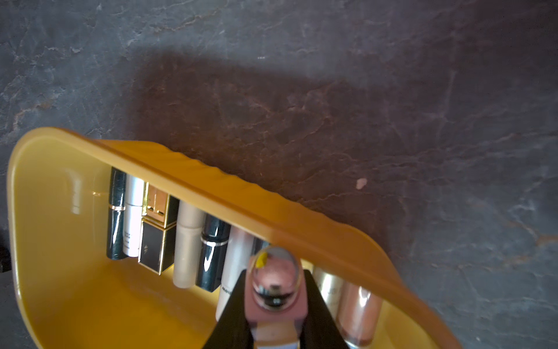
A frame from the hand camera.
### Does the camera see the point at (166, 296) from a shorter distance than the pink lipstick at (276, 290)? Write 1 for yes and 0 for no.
0

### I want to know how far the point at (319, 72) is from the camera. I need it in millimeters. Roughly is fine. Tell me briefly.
The depth of the point at (319, 72) is 119 millimetres.

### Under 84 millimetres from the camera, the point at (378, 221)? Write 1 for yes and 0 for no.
0

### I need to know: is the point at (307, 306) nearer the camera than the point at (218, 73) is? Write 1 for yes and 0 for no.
1

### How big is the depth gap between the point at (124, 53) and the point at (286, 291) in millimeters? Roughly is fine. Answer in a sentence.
The distance from the camera to the point at (124, 53) exceeds that to the point at (286, 291) by 94 millimetres.

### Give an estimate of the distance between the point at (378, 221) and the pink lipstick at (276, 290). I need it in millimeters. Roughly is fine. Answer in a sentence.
Measured in 3D, the distance from the point at (378, 221) to the pink lipstick at (276, 290) is 89 millimetres.

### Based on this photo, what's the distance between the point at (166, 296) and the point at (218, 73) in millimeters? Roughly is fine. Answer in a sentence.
Measured point to point, the point at (166, 296) and the point at (218, 73) are 191 millimetres apart.

